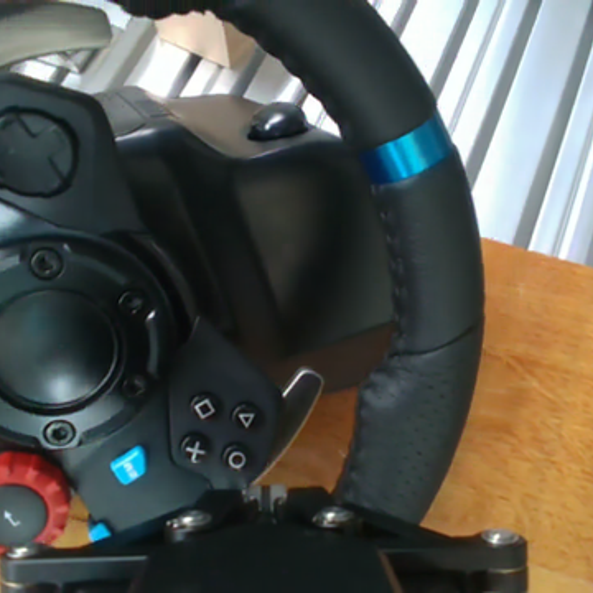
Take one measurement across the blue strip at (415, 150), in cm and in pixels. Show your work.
Actual size ≈ 2.3 cm
Opposite edges: (371, 176), (447, 132)
Apparent size = √((447 - 371)² + (176 - 132)²) = 88 px
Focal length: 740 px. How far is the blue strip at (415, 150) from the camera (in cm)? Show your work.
Distance from the camera = focal length · actual size / apparent size = 740 · 2.3 / 88 = 19.3 cm
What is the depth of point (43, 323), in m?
0.221
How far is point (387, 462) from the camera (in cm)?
24.7
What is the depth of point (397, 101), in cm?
19.5
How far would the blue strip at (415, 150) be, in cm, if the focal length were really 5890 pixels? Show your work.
Distance from the camera = focal length · actual size / apparent size = 5890 · 2.3 / 88 = 153.9 cm
